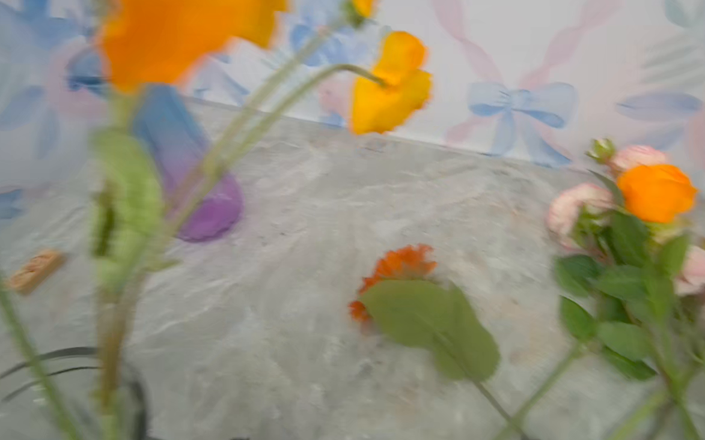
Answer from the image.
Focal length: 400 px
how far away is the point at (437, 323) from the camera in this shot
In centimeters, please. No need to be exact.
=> Depth: 39 centimeters.
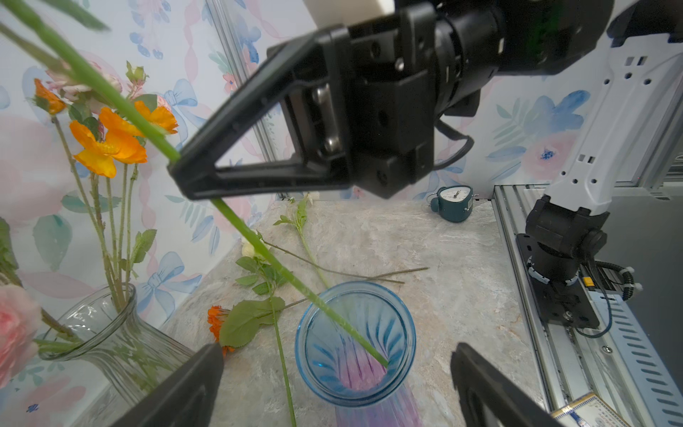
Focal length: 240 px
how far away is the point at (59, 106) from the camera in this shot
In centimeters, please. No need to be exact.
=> Depth: 22 centimeters.
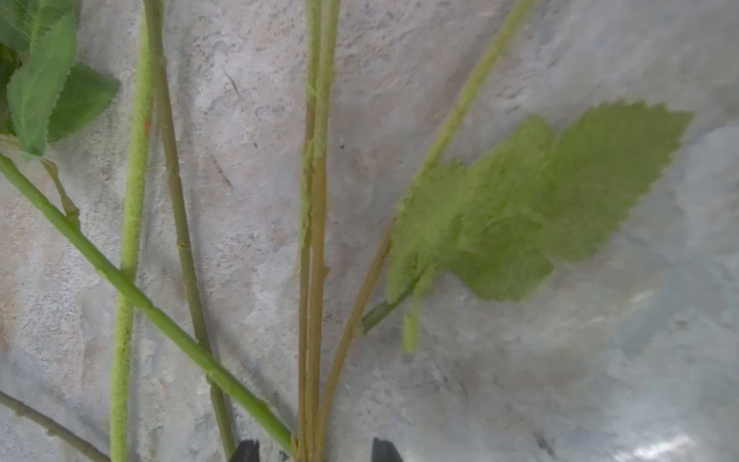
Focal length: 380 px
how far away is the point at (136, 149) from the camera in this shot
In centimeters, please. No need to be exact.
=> Depth: 13 centimeters.
